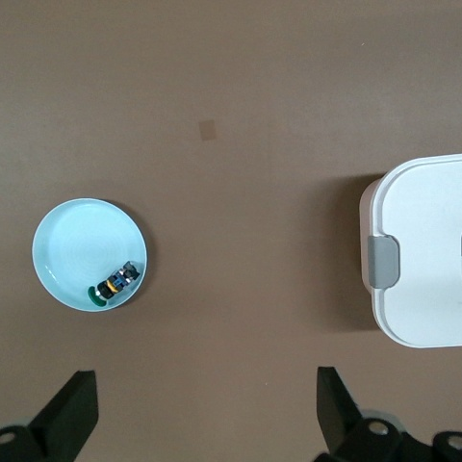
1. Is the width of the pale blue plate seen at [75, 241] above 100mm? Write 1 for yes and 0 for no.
1
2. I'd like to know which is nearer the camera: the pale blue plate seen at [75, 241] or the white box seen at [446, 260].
white box
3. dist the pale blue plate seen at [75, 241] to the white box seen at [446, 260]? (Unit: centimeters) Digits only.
53.5
